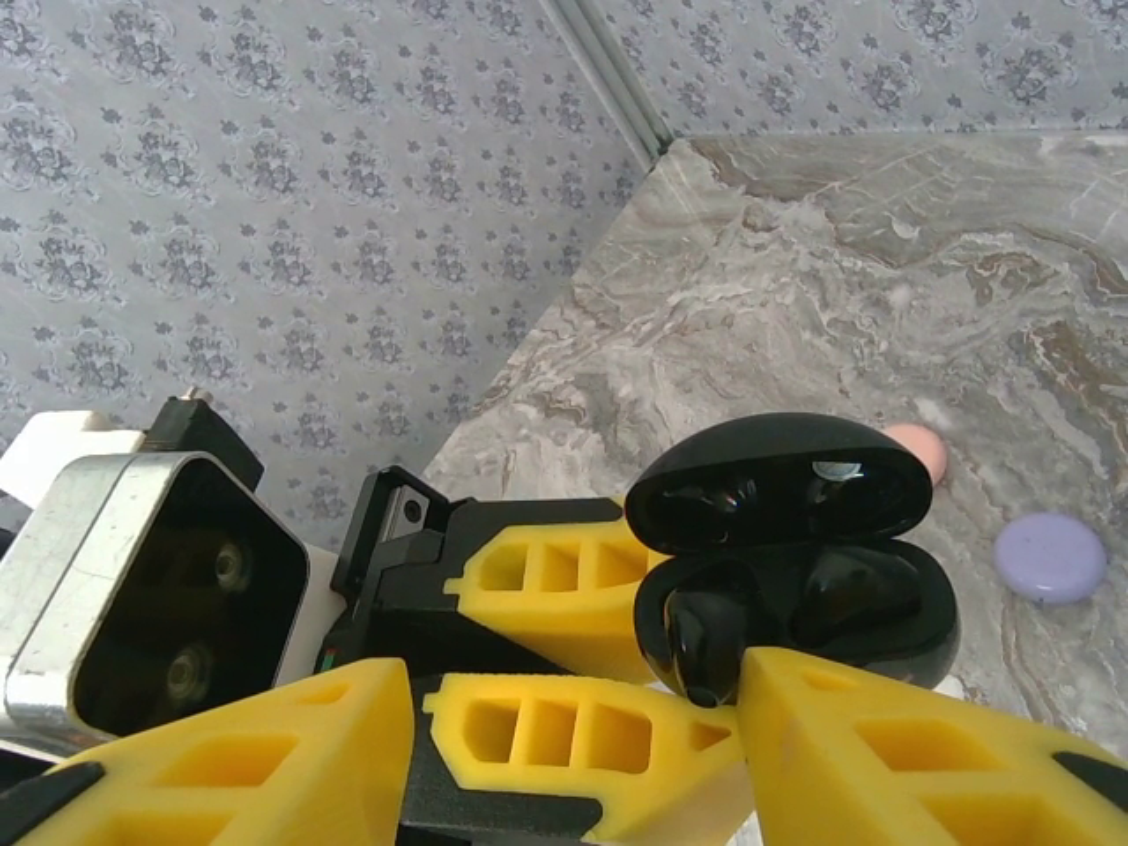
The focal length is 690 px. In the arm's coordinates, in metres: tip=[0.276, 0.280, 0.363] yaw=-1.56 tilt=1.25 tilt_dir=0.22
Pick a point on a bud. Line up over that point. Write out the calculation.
Bud: at (702, 644)
Spot straight below the gripper: (669, 741)
Error right in the picture ≈ 0.013 m
Error up in the picture ≈ 0.009 m
Picture right, in the arm's axes = (cos(yaw), sin(yaw)) = (cos(-1.56), sin(-1.56)) = (0.011, -1.000)
Picture up, in the arm's axes = (-sin(yaw), cos(yaw)) = (1.000, 0.011)
Move = error right × picture right + error up × picture up = 0.013 × (0.011, -1.000) + 0.009 × (1.000, 0.011) = (0.009, -0.013) m
Target = tip + move = (0.276, 0.280) + (0.009, -0.013) = (0.285, 0.267) m
Length of the move = √(0.009² + (-0.013)²) = 0.016 m
Lined up to begin with (within 0.02 m)? 0.016 < 0.02, so yes
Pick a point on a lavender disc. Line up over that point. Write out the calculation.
Lavender disc: at (1051, 557)
Spot straight below the gripper: (669, 741)
Error right in the picture ≈ 0.094 m
Error up in the picture ≈ 0.149 m
Picture right, in the arm's axes = (cos(yaw), sin(yaw)) = (cos(-1.56), sin(-1.56)) = (0.011, -1.000)
Picture up, in the arm's axes = (-sin(yaw), cos(yaw)) = (1.000, 0.011)
Move = error right × picture right + error up × picture up = 0.094 × (0.011, -1.000) + 0.149 × (1.000, 0.011) = (0.150, -0.092) m
Target = tip + move = (0.276, 0.280) + (0.150, -0.092) = (0.426, 0.188) m
Length of the move = √(0.150² + (-0.092)²) = 0.176 m
Lined up to begin with (within 0.02 m)? 0.176 ≥ 0.02, so no
